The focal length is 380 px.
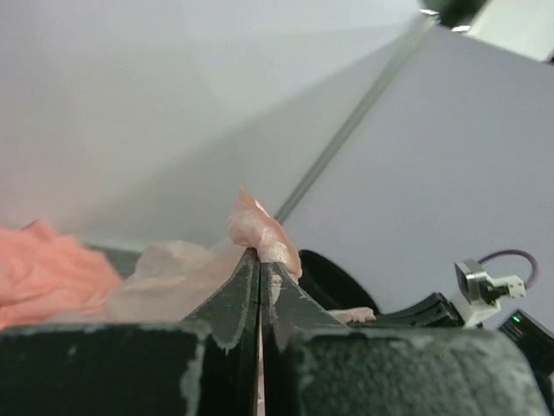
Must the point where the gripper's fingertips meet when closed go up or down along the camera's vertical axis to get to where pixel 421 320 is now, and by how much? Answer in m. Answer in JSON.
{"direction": "down", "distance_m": 0.113}

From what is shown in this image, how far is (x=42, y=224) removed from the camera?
767 millimetres

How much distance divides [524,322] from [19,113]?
0.823m

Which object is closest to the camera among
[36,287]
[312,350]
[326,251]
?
[312,350]

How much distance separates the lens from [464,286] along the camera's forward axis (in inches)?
17.37

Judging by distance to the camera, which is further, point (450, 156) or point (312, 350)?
point (450, 156)

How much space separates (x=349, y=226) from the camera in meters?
1.059

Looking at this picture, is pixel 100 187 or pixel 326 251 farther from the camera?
pixel 326 251

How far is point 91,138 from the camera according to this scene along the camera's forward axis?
0.734 meters

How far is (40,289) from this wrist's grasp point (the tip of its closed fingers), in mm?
642

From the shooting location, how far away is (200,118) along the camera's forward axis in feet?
2.788

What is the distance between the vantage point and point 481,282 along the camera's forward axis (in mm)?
425

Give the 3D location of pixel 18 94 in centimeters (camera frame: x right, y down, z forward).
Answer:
(-44.3, -19.4, 62.2)

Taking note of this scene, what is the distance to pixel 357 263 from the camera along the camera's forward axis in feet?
3.342

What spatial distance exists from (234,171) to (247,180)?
0.061 metres

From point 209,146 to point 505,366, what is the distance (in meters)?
0.912

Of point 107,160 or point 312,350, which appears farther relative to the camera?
point 107,160

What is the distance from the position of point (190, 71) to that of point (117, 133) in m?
0.198

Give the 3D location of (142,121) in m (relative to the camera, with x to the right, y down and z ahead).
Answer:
(-0.283, -0.181, 0.775)

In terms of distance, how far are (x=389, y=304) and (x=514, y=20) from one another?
198.4 cm

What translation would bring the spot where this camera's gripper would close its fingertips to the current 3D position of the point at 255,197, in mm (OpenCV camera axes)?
(-57, -51, 959)

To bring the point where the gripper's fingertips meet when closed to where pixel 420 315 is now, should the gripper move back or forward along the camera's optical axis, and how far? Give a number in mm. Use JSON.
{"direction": "forward", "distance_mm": 303}

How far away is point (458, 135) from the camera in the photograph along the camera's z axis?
0.924 metres

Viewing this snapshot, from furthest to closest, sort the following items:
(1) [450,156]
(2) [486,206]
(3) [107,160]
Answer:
1. (1) [450,156]
2. (2) [486,206]
3. (3) [107,160]

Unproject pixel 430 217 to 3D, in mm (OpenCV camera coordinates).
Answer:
(375, 22, 925)

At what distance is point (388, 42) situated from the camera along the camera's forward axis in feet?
3.386

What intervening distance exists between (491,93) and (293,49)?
19.01 inches
